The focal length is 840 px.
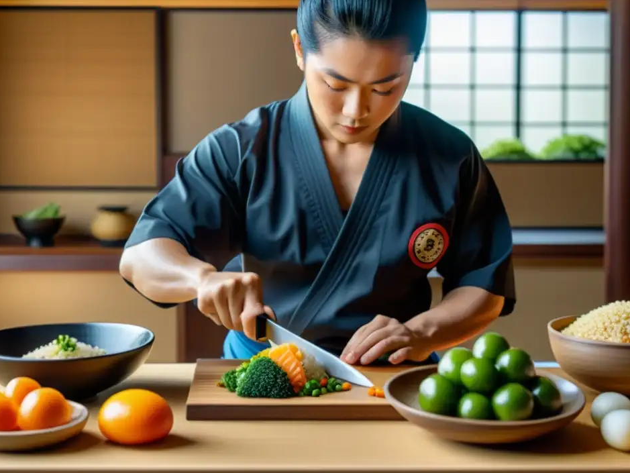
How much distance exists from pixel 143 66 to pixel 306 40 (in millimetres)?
3265

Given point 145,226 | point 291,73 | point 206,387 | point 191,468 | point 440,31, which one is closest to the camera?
point 191,468

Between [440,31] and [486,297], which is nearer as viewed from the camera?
[486,297]

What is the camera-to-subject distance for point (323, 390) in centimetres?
148

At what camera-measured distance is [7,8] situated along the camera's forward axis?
4.75 metres

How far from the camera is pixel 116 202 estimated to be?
492cm

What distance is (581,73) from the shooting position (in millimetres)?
5950

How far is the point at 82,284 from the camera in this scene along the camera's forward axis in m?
4.76

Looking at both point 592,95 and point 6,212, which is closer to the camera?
point 6,212

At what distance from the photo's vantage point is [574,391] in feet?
4.46

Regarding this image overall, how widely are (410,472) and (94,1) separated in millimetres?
4068

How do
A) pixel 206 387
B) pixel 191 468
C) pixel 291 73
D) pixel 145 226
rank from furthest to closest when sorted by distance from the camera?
1. pixel 291 73
2. pixel 145 226
3. pixel 206 387
4. pixel 191 468

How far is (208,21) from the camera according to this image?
15.5 feet

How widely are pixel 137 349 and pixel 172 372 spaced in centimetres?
26

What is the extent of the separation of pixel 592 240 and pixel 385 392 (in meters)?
3.67

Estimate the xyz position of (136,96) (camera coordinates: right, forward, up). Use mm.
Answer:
(-1020, 4796, 797)

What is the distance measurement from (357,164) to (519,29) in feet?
14.1

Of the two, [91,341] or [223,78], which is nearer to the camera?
[91,341]

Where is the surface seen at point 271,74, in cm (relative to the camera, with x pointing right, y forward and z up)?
(-25, 473, 91)

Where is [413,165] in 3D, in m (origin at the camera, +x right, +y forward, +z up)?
(0.22, 1.87, 0.16)

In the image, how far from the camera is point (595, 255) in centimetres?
457

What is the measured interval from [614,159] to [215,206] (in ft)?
6.95

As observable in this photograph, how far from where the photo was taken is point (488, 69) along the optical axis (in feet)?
19.2
